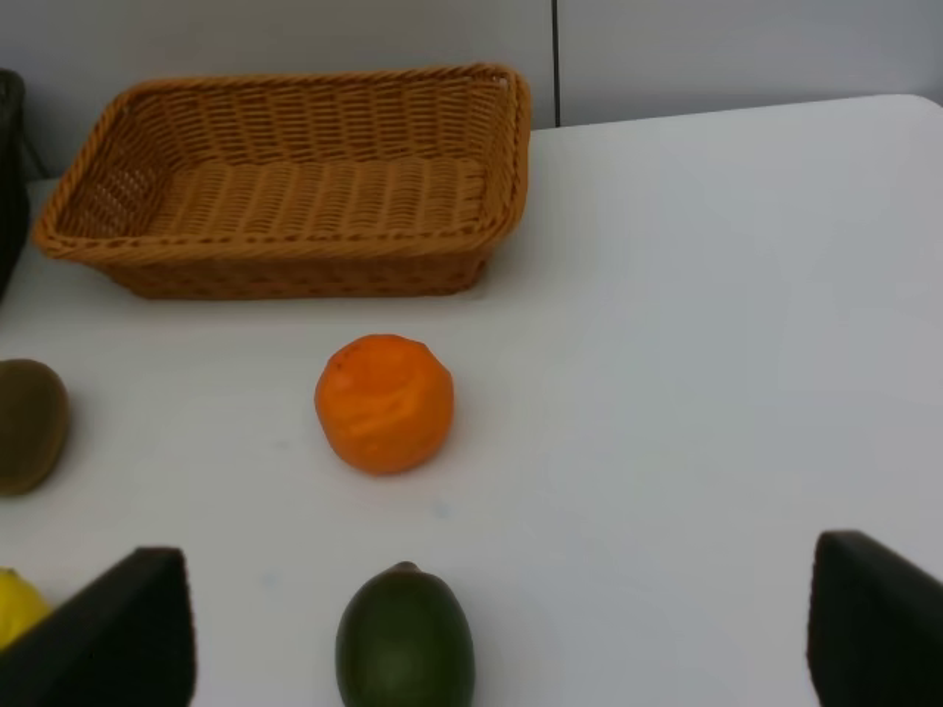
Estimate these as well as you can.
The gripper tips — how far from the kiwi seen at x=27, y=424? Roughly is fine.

416 millimetres

